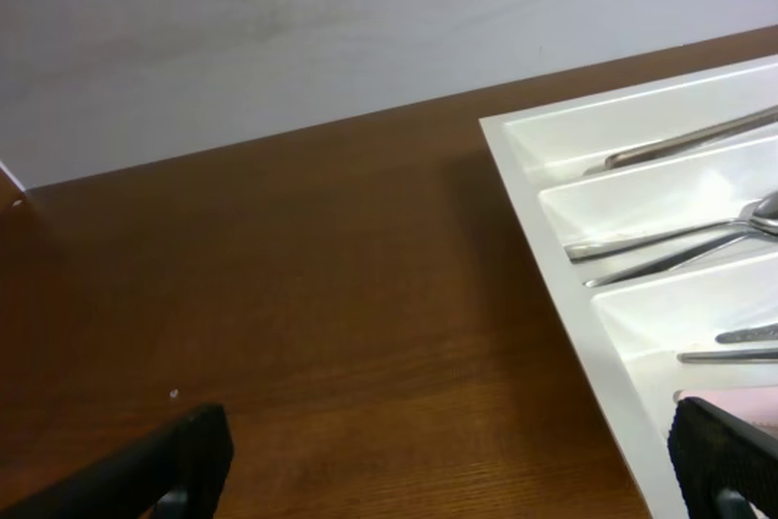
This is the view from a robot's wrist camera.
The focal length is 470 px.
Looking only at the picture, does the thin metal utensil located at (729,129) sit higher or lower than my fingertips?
higher
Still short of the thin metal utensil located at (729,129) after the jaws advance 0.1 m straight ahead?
yep
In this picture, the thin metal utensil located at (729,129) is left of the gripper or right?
right
